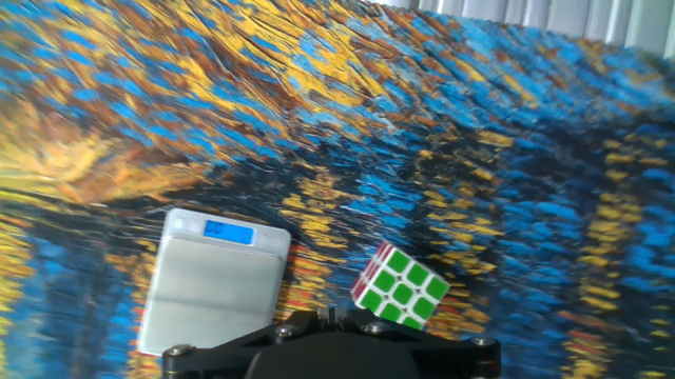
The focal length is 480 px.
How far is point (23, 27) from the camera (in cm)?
41.0
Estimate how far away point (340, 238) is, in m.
0.427
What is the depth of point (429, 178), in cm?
43.1
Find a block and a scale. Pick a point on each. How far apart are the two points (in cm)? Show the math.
Block: pixel (399, 290), depth ≈ 37.7 cm
Scale: pixel (224, 254), depth ≈ 40.9 cm
Offset in the image plane ≈ 14.8 cm
Depth offset = 40.9 - 37.7 = 3.2 cm
Distance = √(offset in the image plane² + depth offset²) = √(14.8² + 3.2²) = 15.1 cm
